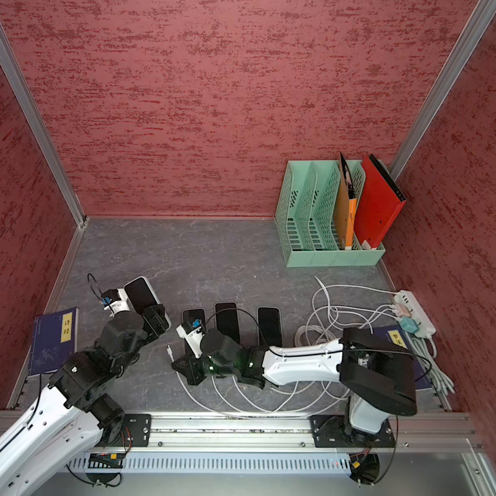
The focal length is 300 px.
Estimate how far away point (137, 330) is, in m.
0.542
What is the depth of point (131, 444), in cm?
73.2
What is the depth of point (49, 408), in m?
0.476
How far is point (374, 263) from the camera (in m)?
1.084
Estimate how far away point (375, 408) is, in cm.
48.6
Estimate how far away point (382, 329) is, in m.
0.932
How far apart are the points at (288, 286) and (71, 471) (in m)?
0.789
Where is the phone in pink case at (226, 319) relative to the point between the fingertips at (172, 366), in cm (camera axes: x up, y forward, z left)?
9.1, 13.6, -14.7
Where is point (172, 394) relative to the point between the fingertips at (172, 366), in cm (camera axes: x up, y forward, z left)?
-8.7, 2.8, 0.6
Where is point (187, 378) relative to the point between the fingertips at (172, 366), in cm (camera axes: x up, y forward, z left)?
0.4, -8.2, -4.5
